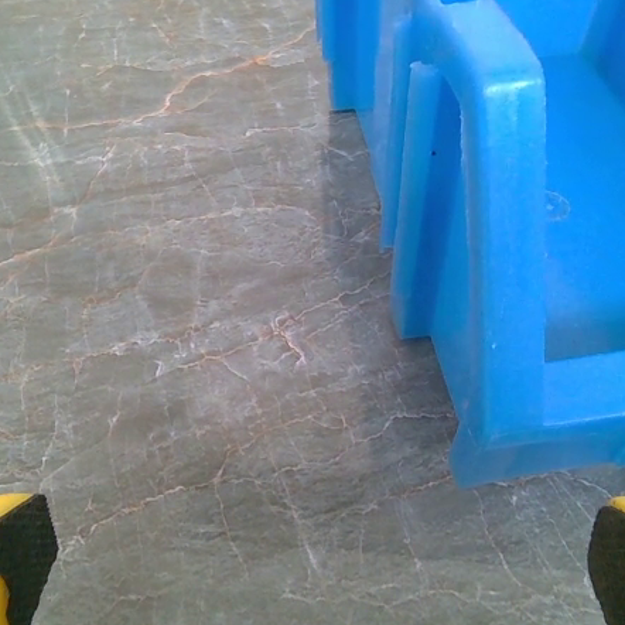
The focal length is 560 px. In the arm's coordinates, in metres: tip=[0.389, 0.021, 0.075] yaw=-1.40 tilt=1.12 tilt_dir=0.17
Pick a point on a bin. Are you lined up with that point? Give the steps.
Bin: at (501, 231)
Going straight down, the gripper lands at: (325, 603)
Offset right in the picture ≈ 0.032 m
Offset up in the picture ≈ 0.042 m
Picture right, in the arm's axes = (cos(yaw), sin(yaw)) = (cos(-1.40), sin(-1.40)) = (0.170, -0.985)
Picture up, in the arm's axes = (-sin(yaw), cos(yaw)) = (0.985, 0.170)
Move = offset right × picture right + offset up × picture up = 0.032 × (0.170, -0.985) + 0.042 × (0.985, 0.170) = (0.047, -0.024) m
Goal = tip + move = (0.389, 0.021) + (0.047, -0.024) = (0.436, -0.003) m
Length of the move = √(0.047² + (-0.024)²) = 0.053 m
Lined up (within 0.02 m)? 0.053 ≥ 0.02, so no
